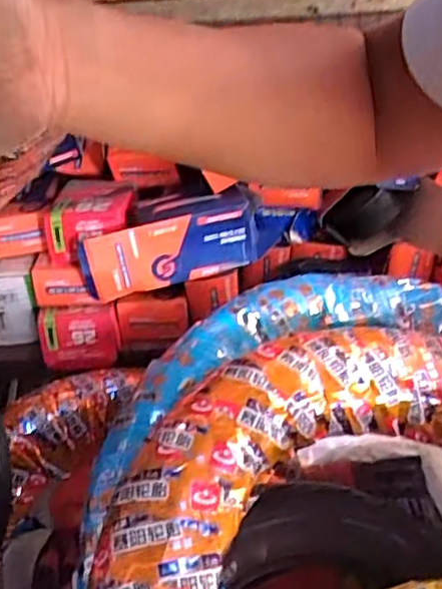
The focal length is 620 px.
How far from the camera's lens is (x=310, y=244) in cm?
70.9

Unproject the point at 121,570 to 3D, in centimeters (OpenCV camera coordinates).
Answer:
(-6.4, 17.6, 39.6)

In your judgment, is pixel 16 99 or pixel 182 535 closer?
pixel 16 99

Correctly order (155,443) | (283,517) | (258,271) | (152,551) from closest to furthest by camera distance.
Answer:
1. (152,551)
2. (155,443)
3. (283,517)
4. (258,271)

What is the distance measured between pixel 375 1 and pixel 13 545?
64.9cm

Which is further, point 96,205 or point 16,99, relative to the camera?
point 96,205

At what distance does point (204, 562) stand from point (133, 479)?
7.6 cm

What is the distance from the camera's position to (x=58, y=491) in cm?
63.0

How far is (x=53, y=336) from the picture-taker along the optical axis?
0.654 meters

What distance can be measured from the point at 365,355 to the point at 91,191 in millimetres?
341

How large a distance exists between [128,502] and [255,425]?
0.106 m

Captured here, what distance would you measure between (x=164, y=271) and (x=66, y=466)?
0.224m

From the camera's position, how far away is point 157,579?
390mm

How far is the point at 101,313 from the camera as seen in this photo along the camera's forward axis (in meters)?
0.669

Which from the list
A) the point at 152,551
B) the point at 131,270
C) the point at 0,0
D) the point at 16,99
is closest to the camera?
the point at 0,0

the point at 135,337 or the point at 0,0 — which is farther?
the point at 135,337

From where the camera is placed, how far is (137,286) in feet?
2.130

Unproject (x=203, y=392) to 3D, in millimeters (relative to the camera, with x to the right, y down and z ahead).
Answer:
(-14, 76, 486)

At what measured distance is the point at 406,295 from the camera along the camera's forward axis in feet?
1.965

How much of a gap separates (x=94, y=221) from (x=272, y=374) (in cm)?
26.0

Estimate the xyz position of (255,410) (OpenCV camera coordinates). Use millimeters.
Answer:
(24, 86, 469)

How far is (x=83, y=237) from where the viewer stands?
0.633 metres

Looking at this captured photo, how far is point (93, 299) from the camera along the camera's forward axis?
65.9 cm
